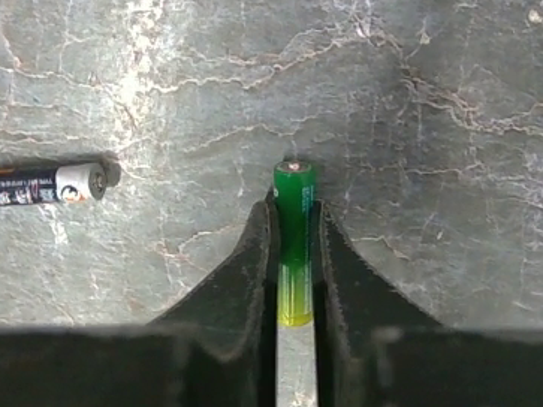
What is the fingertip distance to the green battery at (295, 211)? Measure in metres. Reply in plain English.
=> The separation between the fingertips and the green battery at (295, 211) measures 0.007 metres.
